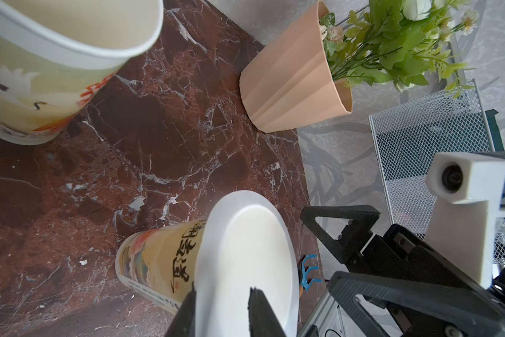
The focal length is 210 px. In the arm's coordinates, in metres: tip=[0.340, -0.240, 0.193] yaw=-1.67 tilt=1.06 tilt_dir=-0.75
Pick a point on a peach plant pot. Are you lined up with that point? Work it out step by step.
Peach plant pot: at (290, 94)
Going straight down, the gripper lands at: (208, 297)
Error right in the picture: about 0.240 m
Error up in the picture: about 0.280 m
Picture right, in the arm's axes = (cos(yaw), sin(yaw)) = (cos(-1.67), sin(-1.67)) = (-0.099, -0.995)
Picture up, in the arm's axes = (-sin(yaw), cos(yaw)) = (0.995, -0.099)
Move = error right * picture right + error up * picture up = 0.240 * (-0.099, -0.995) + 0.280 * (0.995, -0.099) = (0.255, -0.267) m
New position = tip + move = (0.340, -0.240) + (0.255, -0.267) = (0.595, -0.507) m
Distance to move = sqrt(0.255^2 + (-0.267)^2) = 0.369 m
Lined up (within 0.02 m)? 0.369 >= 0.02, so no
